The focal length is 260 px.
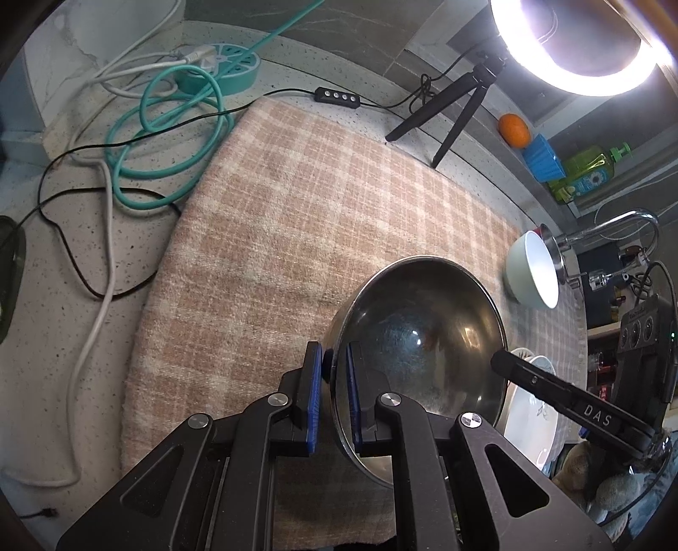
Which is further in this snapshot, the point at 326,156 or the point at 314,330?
the point at 326,156

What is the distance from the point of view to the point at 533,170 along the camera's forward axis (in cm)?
40.1

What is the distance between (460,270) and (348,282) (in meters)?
0.086

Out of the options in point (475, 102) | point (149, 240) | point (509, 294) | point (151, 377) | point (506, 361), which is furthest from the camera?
point (509, 294)

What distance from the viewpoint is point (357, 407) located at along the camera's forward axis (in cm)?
7.5

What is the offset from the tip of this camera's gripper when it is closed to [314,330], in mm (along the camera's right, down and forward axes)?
(-14, 0, 54)

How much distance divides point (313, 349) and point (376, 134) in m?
0.331

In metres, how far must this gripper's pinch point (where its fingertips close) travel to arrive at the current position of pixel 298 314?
0.059

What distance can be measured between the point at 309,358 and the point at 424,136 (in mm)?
434

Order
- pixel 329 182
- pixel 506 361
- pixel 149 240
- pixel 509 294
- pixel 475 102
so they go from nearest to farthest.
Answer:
1. pixel 506 361
2. pixel 149 240
3. pixel 329 182
4. pixel 475 102
5. pixel 509 294

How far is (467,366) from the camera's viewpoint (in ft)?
0.568

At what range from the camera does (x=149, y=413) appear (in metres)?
0.121

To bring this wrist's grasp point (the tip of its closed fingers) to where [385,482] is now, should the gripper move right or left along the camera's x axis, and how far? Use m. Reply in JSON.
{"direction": "right", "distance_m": 0.026}

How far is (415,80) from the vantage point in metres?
0.309

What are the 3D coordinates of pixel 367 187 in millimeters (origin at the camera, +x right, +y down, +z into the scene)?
(33, -93, 243)

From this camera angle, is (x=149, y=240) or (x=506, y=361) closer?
(x=506, y=361)

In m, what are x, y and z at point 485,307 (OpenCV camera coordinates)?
(0.111, 0.019, 0.168)

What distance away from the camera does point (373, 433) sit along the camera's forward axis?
68mm

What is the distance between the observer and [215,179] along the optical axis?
17.4 centimetres

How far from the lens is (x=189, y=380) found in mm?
140

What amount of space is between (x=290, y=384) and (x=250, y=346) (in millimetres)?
85

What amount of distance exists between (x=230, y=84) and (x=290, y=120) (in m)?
0.107

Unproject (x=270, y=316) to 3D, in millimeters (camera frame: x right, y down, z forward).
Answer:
(-43, 24, 175)

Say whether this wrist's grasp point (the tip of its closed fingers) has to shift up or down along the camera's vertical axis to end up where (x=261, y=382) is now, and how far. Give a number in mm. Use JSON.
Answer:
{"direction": "down", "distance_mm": 32}

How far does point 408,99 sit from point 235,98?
0.263 metres

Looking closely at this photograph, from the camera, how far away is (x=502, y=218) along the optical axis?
1.176 feet

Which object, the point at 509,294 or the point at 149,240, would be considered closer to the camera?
the point at 149,240
